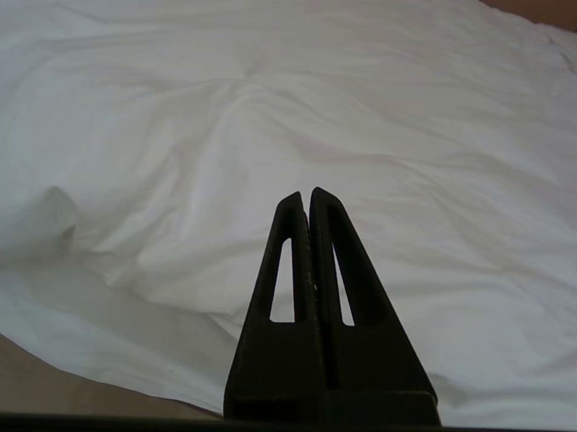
**The spot at pixel 116,309: less than 90 centimeters from camera?**
yes

**What's nearer the camera in this picture, the spot at pixel 476,28 or the spot at pixel 519,350?**
The spot at pixel 519,350 is nearer.

**Range to the spot at pixel 123,183 (cm)?**
35.5 centimeters, roughly.

**Which is further off, the spot at pixel 40,300 or the spot at pixel 63,209?**
Looks like the spot at pixel 40,300.

**Where along the depth axis is the spot at pixel 482,272, counting from the camera (cm)?**
Approximately 39.8 centimeters.

